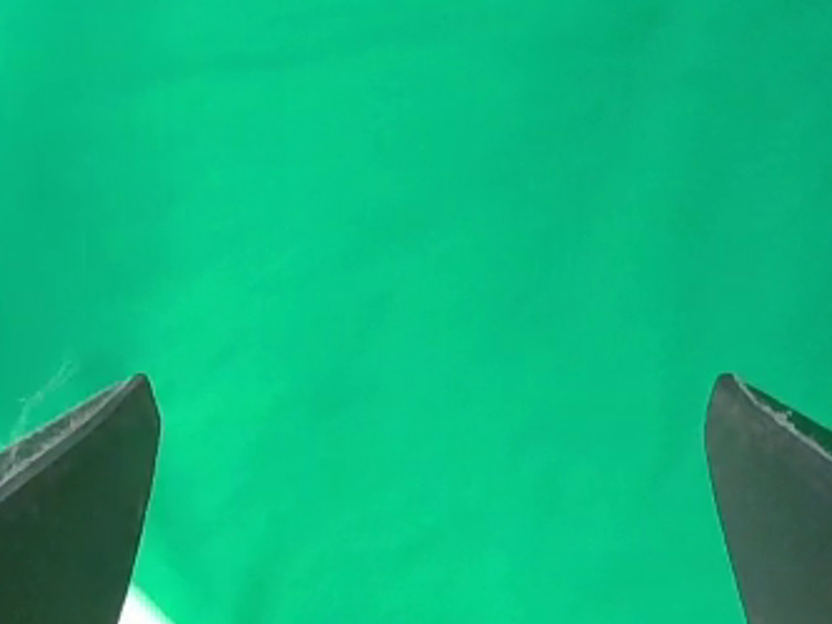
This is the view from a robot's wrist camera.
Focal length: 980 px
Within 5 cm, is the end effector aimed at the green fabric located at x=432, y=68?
No
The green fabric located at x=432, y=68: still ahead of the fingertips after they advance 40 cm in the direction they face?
No
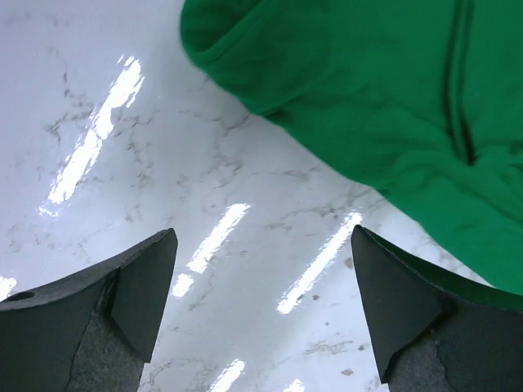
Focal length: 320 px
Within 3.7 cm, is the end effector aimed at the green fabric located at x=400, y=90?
No
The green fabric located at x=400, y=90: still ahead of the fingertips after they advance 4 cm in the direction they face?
Yes
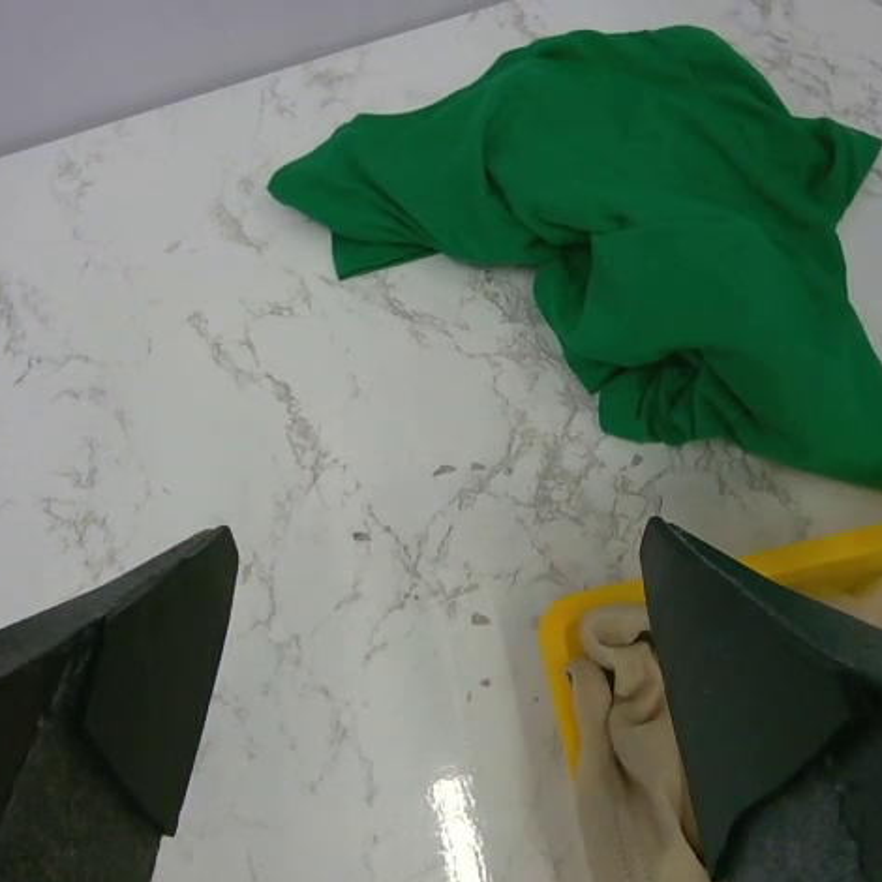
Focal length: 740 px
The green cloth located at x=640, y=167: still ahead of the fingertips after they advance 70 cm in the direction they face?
No
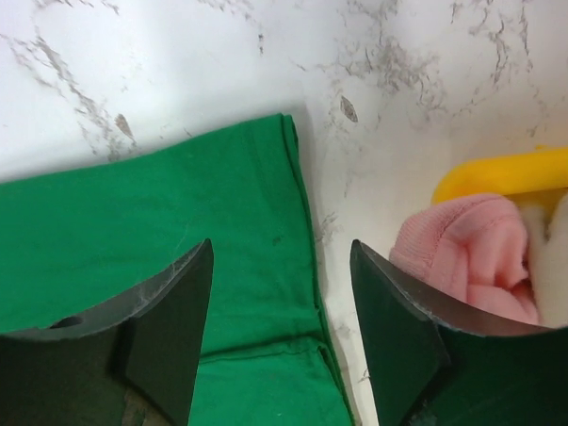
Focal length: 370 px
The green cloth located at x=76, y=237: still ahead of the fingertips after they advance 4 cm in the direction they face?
Yes
